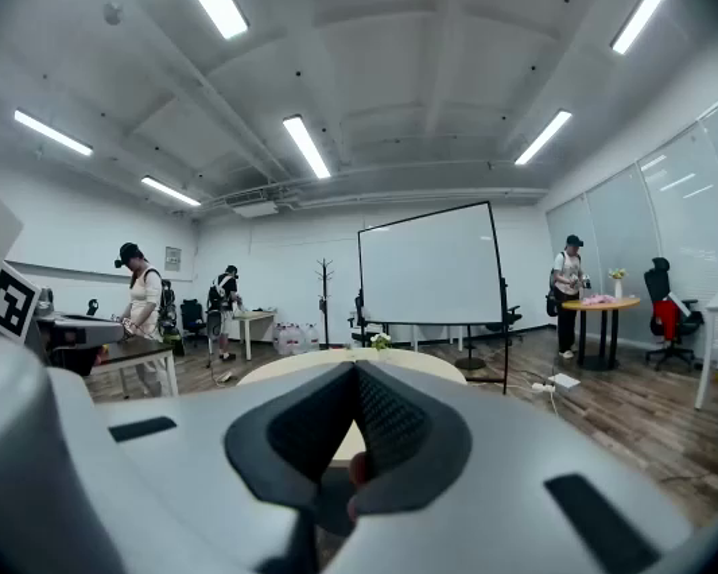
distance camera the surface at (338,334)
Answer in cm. 382
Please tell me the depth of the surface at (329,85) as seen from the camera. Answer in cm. 184
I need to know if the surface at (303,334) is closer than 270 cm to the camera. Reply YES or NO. NO
